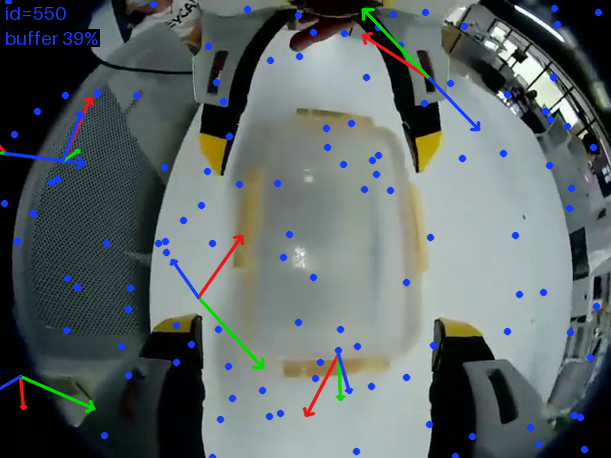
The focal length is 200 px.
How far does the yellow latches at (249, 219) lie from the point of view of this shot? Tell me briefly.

Approximately 0.185m.

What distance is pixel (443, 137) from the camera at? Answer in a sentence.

That's 0.245m.

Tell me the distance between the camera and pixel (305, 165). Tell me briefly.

Close to 0.204m.

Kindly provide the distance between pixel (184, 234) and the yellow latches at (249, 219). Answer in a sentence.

It comes to 0.072m.

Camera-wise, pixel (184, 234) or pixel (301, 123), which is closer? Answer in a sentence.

Pixel (184, 234) is nearer the lens.

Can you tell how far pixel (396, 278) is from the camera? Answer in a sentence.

Its depth is about 0.181m.

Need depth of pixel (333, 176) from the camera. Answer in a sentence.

It's roughly 0.204m from the lens.

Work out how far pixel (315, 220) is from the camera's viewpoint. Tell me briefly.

Close to 0.189m.

